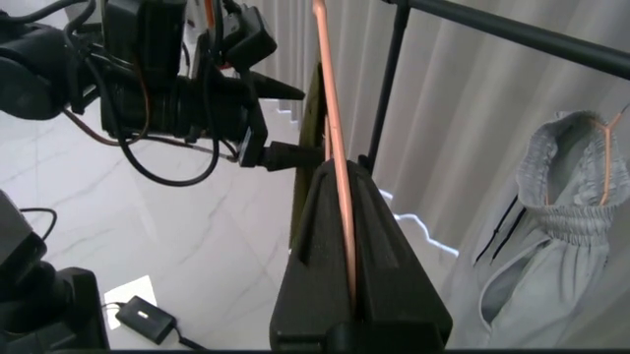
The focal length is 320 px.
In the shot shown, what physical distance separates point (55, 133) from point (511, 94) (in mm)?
2607

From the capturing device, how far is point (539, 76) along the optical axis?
959 millimetres

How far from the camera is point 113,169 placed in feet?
6.09

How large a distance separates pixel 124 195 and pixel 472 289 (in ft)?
5.64

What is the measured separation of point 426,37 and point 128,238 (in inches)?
62.02

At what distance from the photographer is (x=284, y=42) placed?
7.281 ft

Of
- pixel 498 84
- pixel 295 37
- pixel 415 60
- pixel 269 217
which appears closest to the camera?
pixel 498 84

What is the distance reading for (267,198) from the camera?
176.8 cm

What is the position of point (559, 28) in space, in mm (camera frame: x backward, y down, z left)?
(-874, -412, -686)

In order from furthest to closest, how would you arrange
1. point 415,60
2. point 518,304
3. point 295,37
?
point 295,37
point 415,60
point 518,304

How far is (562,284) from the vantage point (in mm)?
359

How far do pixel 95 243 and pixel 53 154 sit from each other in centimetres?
88.0

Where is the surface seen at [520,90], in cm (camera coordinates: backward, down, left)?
(-102.0, -27.6, -67.1)

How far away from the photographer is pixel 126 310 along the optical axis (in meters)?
1.19

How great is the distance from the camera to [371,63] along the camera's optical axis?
1520 millimetres

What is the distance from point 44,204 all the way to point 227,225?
37.35 inches

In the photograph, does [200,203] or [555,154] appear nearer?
[555,154]

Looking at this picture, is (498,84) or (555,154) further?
(498,84)

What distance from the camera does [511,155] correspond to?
111.4cm

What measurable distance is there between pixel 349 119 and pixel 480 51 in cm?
81.3

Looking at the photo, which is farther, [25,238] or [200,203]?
[200,203]

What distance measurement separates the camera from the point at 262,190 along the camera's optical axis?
1815mm

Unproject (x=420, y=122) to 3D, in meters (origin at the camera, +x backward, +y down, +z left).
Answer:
(-1.391, -0.235, -0.472)
